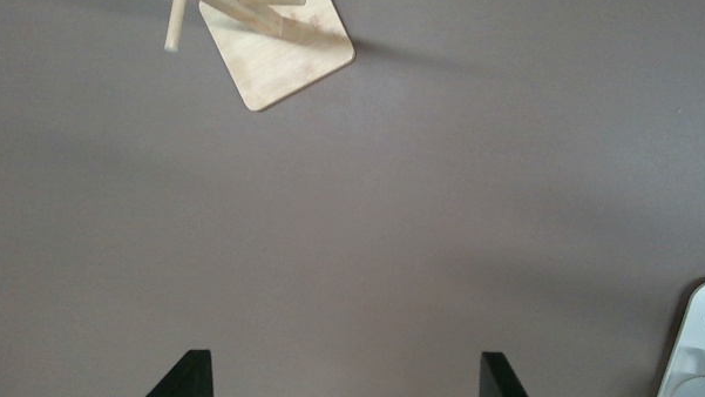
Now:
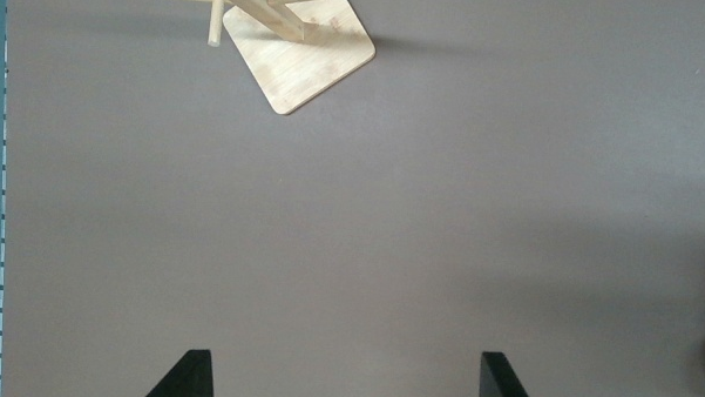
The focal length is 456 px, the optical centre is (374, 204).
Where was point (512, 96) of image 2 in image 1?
[490, 116]
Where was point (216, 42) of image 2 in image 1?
[172, 48]
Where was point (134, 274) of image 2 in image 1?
[93, 257]
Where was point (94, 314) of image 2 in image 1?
[50, 293]
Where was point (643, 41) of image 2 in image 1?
[628, 73]
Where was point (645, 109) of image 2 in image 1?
[623, 143]
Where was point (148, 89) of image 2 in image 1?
[117, 70]
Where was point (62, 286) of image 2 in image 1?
[19, 262]
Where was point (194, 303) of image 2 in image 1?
[152, 292]
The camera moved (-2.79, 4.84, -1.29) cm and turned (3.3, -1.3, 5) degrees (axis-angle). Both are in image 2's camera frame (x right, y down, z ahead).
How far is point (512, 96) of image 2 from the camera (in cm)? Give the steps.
In image 1: (490, 116)
Lens distortion: small
Without the rotation = (490, 116) rotated by (-3.3, 1.3, -5) degrees = (493, 132)
Shift in y = 132 - 96 = 36 px
Pixels from centre = 132 - 204 = -72 px
Depth = (focal length * move down - pixels from centre * move ahead) / shift = (456 * 4.84 - (-72) * (-1.29)) / 36 = (2207.04 - 92.88) / 36 = 2114.16 / 36 = 58.7 cm
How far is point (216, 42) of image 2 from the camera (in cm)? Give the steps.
In image 1: (172, 48)
Lens distortion: small
Without the rotation = (172, 48) rotated by (-3.3, 1.3, -5) degrees = (176, 95)
Shift in y = 95 - 42 = 53 px
Pixels from centre = 95 - 204 = -109 px
Depth = (focal length * move down - pixels from centre * move ahead) / shift = (456 * 4.84 - (-109) * (-1.29)) / 53 = (2207.04 - 140.61) / 53 = 2066.43 / 53 = 39.0 cm
